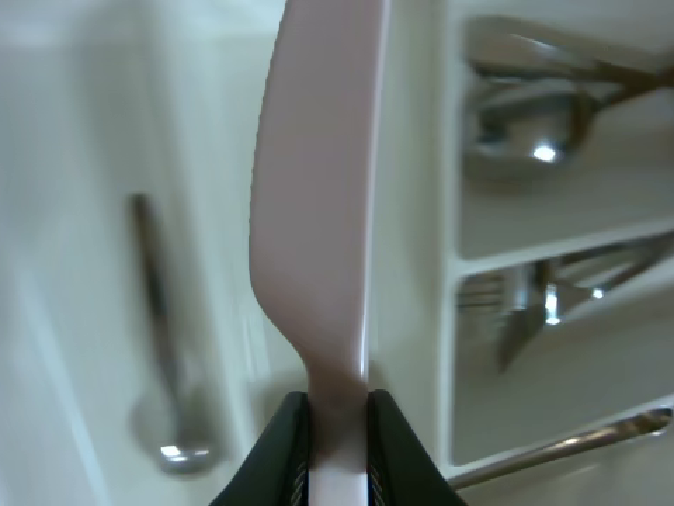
Query: Estimate the camera's range to point [42, 451]. (in cm)
Result: The estimated depth of point [42, 451] from the camera is 19.2 cm.
Query: is point [611, 437] further away than 47 cm from cam
Answer yes or no.
Result: no
Query: camera to point [583, 47] distance pls
(in cm)
Result: The camera's distance to point [583, 47] comes out to 19.6 cm.
Query: Estimate how far point [489, 335] lies from point [583, 47] in the physical scene. (in cm)
Result: Point [583, 47] and point [489, 335] are 14.0 cm apart.
Query: What's the z-distance of point [489, 335] from the camera (cm)?
Result: Point [489, 335] lies at roughly 23.3 cm from the camera.
